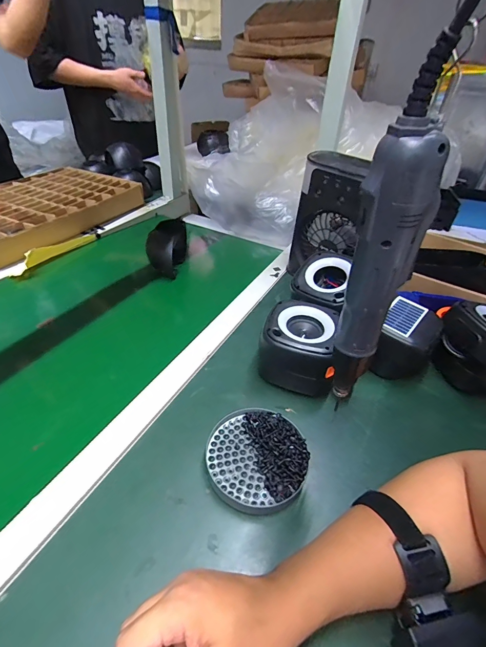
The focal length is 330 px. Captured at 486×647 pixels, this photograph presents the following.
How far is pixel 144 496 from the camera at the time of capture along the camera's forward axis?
348 millimetres

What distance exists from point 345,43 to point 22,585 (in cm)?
84.4

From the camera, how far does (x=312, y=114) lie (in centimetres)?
91.6

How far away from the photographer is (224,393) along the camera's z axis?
46.0 centimetres

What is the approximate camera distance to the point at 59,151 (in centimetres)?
144.8

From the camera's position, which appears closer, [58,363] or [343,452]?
[343,452]

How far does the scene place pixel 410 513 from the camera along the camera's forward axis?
0.287 meters

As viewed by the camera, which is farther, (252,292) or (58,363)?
(58,363)

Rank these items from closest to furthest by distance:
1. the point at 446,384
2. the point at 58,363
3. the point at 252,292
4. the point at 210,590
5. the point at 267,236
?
the point at 210,590 < the point at 446,384 < the point at 252,292 < the point at 267,236 < the point at 58,363

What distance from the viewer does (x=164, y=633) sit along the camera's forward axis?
0.219 meters

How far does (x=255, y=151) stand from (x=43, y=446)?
105.4 centimetres

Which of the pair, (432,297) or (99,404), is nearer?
(432,297)

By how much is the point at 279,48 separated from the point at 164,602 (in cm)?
164.0

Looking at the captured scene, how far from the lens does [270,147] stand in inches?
40.87

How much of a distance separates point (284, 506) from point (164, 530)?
0.396 feet

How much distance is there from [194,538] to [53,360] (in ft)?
2.882

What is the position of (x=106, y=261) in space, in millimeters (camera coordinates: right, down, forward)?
(-493, -225, 1211)

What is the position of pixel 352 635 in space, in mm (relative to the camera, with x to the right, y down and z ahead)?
(91, 260, 278)

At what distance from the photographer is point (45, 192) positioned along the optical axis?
83.5 centimetres

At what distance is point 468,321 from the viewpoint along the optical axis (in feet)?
1.491

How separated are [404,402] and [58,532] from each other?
0.435m

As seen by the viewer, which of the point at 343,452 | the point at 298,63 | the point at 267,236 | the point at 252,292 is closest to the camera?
the point at 343,452

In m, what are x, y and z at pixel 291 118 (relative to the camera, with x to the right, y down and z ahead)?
(0.138, -0.585, 0.953)
